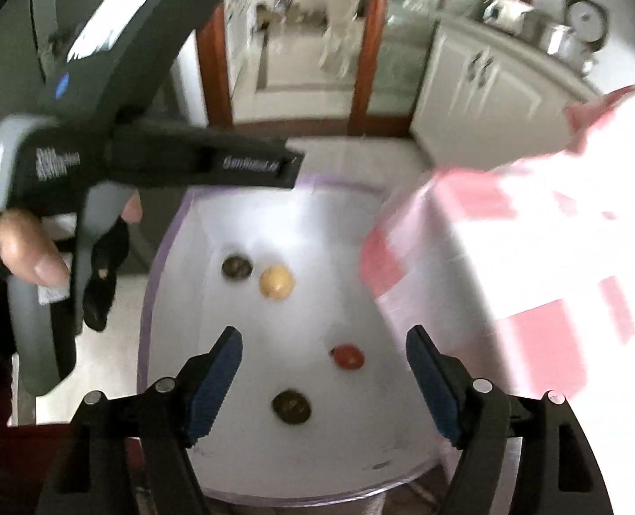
greater camera distance (the spot at pixel (280, 197), the spot at pixel (330, 61)): the spot at pixel (330, 61)
larger camera distance the spot at pixel (342, 397) or the spot at pixel (339, 167): the spot at pixel (339, 167)
measured depth of the spot at pixel (441, 285): 147 mm
farther of the spot at pixel (444, 206) and the spot at pixel (244, 281): the spot at pixel (244, 281)
the spot at pixel (441, 285) → the spot at pixel (444, 206) length: 47 mm
